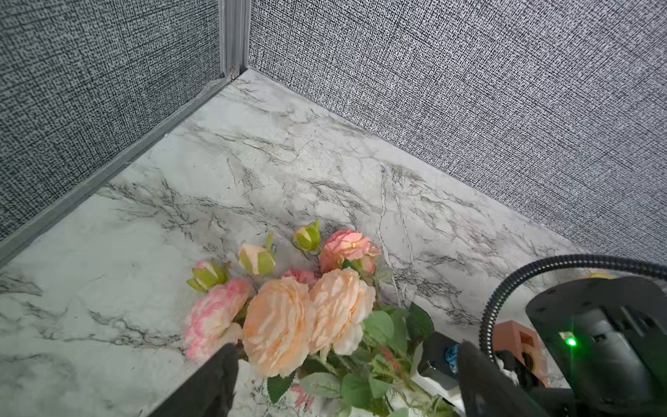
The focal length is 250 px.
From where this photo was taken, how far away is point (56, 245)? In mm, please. Around 247mm.
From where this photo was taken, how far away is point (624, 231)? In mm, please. Around 564mm.
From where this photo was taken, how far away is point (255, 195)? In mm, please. Around 352mm.
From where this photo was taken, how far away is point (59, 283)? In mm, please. Around 232mm.
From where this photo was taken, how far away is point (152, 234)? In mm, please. Around 280mm.
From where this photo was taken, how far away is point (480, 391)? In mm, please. Around 68mm.
